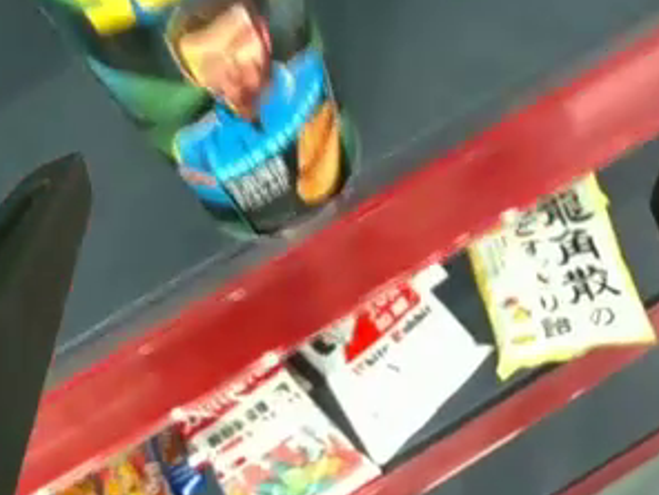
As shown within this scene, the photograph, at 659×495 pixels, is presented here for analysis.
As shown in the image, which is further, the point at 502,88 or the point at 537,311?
the point at 537,311

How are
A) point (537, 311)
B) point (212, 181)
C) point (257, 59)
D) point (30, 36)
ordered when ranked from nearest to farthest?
point (257, 59), point (212, 181), point (30, 36), point (537, 311)

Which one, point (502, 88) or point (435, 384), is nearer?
point (502, 88)

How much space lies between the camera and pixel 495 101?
269 mm

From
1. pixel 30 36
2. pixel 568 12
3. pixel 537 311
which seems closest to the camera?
pixel 568 12

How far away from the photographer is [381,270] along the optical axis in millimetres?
285

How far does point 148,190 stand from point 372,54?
107 millimetres

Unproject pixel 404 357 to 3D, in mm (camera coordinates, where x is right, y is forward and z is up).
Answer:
(65, 641, -96)

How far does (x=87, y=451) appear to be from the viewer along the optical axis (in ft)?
0.942

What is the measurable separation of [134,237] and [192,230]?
25mm

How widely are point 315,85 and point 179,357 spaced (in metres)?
0.119

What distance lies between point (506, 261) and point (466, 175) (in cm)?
40.2

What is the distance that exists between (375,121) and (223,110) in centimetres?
8.6

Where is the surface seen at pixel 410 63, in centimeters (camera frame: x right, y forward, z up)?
(3.2, 28.6, 7.3)

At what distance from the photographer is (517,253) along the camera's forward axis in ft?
2.172

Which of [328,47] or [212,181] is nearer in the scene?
[212,181]

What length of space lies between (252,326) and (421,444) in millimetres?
398

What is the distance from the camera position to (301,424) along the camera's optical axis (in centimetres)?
63.7

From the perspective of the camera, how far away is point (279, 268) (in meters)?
0.273

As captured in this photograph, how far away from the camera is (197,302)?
0.270m

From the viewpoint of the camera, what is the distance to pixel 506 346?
63.3 cm

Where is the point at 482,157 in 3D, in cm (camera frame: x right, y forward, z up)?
(5.8, 27.4, 3.4)

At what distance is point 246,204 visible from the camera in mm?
248
